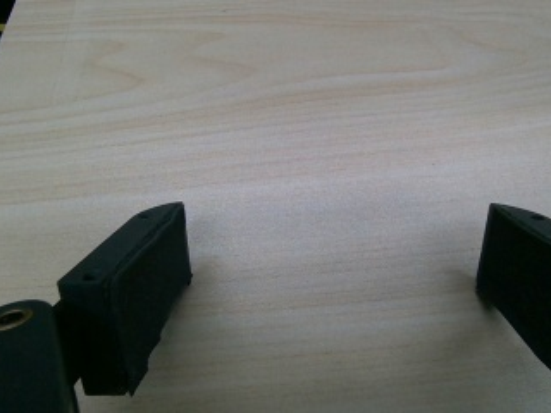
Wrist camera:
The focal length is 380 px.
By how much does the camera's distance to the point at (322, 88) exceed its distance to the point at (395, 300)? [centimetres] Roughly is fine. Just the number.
4
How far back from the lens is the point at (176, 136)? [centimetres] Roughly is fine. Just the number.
13
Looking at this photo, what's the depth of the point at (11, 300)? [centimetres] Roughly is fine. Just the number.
11
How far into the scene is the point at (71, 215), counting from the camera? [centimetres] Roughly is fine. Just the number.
12
